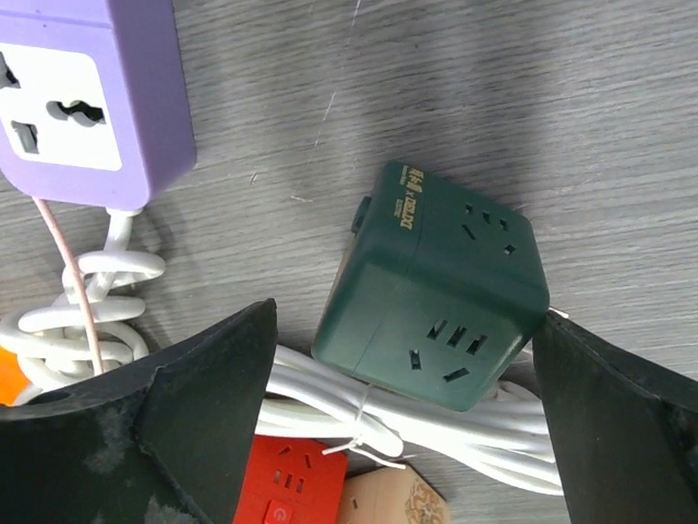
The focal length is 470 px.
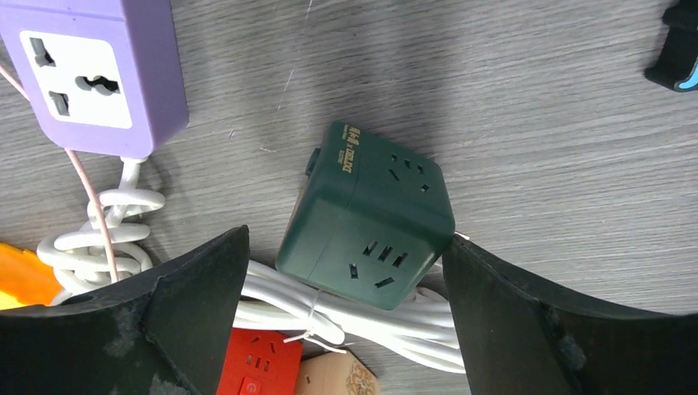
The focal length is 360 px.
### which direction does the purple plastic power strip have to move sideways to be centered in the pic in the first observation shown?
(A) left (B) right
(B) right

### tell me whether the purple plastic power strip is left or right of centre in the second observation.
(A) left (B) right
(A) left

